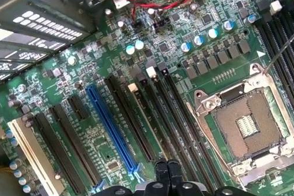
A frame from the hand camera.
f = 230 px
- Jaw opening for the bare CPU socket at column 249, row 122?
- 4.9 centimetres
